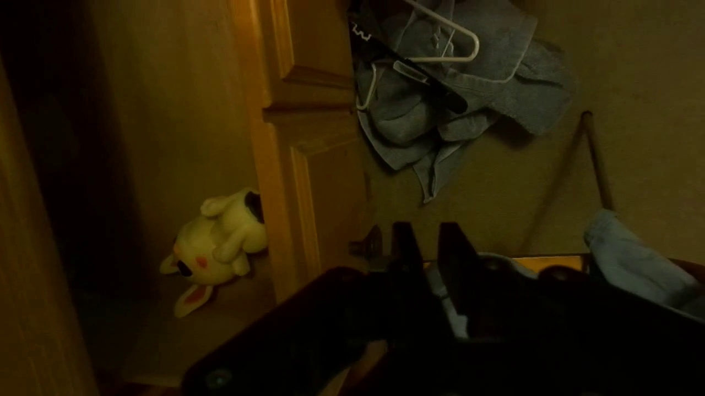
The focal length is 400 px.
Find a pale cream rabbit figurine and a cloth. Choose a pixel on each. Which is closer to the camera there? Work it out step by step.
Pale cream rabbit figurine: pixel (223, 234), depth ≈ 30.2 cm
Cloth: pixel (515, 83), depth ≈ 69.1 cm
Compare the depths: 30.2 < 69.1
Closer: pale cream rabbit figurine
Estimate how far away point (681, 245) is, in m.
0.795
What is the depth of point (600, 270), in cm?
44.9
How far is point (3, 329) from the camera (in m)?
0.221
